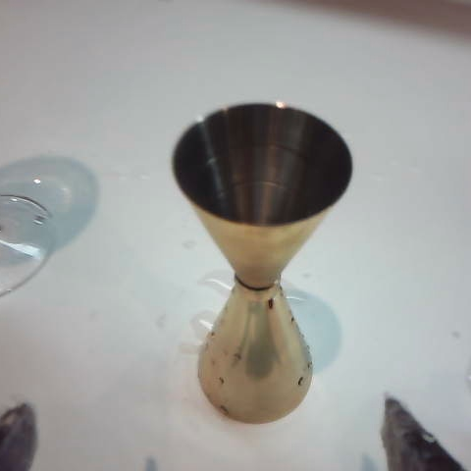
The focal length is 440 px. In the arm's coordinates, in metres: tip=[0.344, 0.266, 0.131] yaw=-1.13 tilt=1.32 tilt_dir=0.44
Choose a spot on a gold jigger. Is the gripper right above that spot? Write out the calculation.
Gold jigger: pixel (262, 171)
Spot straight below the gripper: below the image
Offset right in the image ≈ 0.011 m
Offset up in the image ≈ 0.058 m
Image right, in the arm's axes = (cos(yaw), sin(yaw)) = (cos(-1.13), sin(-1.13)) = (0.427, -0.904)
Image up, in the arm's axes = (-sin(yaw), cos(yaw)) = (0.904, 0.427)
Move = offset right × image right + offset up × image up = 0.011 × (0.427, -0.904) + 0.058 × (0.904, 0.427) = (0.057, 0.015) m
New position = tip + move = (0.344, 0.266) + (0.057, 0.015) = (0.401, 0.281) m
Distance to move = √(0.057² + 0.015²) = 0.059 m
Lined up (within 0.02 m)? 0.059 ≥ 0.02, so no
